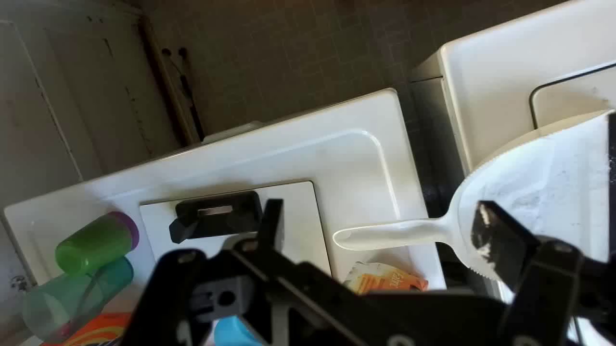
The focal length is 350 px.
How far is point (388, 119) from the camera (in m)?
0.463
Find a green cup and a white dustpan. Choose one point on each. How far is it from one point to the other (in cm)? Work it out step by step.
Green cup: pixel (96, 243), depth ≈ 54.7 cm
White dustpan: pixel (399, 234), depth ≈ 43.1 cm
Offset in the image plane ≈ 44.1 cm
Depth offset = 54.7 - 43.1 = 11.6 cm
Straight-line distance = √(offset in the image plane² + depth offset²) = √(44.1² + 11.6²) = 45.6 cm
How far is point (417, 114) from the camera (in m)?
1.321
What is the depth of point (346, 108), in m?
0.472
